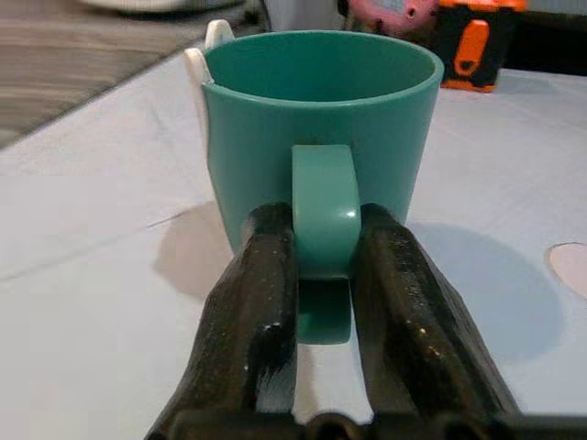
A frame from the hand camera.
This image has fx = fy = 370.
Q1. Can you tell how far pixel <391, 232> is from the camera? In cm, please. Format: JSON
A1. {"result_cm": 7.5}

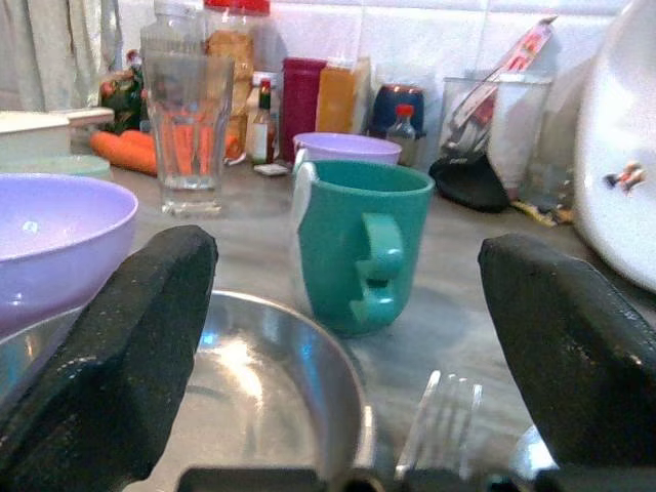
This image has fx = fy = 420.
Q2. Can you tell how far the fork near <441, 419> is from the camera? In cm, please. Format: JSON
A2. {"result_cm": 18.9}

